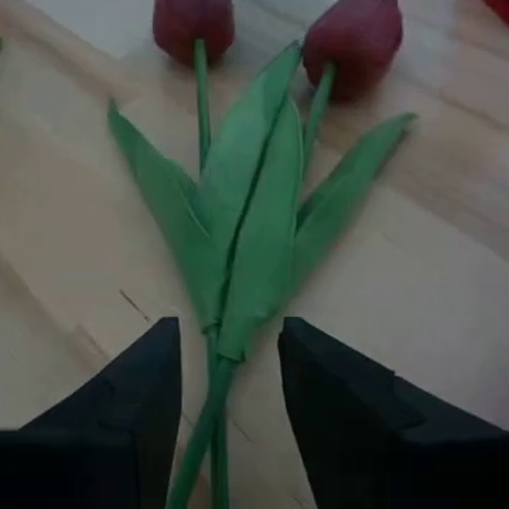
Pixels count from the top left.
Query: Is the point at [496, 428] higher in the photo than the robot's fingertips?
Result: No.
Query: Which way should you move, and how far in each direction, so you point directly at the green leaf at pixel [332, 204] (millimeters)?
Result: right: 35 / up: 19
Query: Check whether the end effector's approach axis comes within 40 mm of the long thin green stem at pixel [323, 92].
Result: No.
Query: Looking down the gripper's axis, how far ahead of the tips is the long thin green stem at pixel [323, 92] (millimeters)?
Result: 80
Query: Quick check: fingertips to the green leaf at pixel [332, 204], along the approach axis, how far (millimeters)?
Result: 49
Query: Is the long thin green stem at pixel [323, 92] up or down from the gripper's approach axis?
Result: up
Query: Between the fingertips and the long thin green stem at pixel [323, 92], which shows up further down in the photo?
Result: The fingertips.
